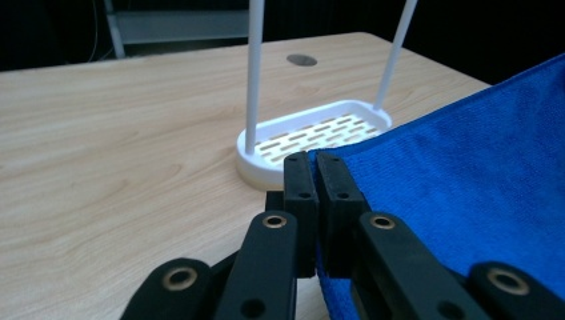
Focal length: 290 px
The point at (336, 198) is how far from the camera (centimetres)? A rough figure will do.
The camera is 8 cm from the point at (336, 198).

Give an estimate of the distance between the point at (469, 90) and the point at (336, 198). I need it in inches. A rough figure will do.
Best guess: 19 in.

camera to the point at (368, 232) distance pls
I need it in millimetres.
Its depth is about 65 mm.

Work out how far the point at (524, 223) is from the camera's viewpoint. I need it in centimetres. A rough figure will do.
About 19 cm.

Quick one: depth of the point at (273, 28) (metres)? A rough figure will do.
I'd estimate 2.25 m.

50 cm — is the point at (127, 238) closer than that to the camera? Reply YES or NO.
YES

